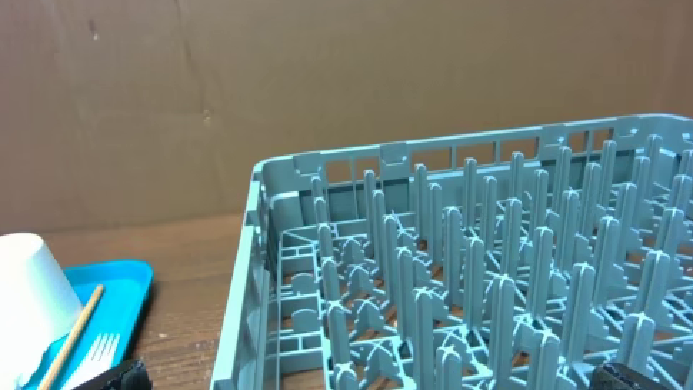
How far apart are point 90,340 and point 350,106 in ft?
1.25

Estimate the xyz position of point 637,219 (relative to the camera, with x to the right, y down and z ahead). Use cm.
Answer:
(30.6, 2.5, 46.8)

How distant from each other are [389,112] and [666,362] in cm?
40.8

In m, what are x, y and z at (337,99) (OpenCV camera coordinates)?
(-0.010, -0.120, 0.591)

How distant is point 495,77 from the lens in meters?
0.59

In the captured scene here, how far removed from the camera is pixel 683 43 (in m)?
0.58

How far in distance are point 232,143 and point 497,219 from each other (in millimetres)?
343

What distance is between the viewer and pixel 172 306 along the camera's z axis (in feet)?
1.48

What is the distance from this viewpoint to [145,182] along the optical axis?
2.043 ft

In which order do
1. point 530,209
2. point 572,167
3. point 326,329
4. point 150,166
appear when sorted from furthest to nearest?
point 150,166, point 572,167, point 530,209, point 326,329

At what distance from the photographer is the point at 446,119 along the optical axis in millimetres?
607

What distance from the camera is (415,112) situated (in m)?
0.60

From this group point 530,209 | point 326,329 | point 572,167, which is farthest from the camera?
point 572,167

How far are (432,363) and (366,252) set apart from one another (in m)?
0.21

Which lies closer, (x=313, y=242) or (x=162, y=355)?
(x=162, y=355)

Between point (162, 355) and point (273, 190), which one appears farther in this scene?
point (273, 190)

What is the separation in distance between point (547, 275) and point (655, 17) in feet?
1.39

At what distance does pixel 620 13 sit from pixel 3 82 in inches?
29.34

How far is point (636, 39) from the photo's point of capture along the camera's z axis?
0.58 m

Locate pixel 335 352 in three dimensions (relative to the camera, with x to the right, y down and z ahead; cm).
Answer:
(-0.8, 11.4, 33.2)

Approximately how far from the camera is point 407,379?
313 millimetres

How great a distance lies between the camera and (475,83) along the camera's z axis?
1.936 feet

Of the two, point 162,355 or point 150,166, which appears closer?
point 162,355
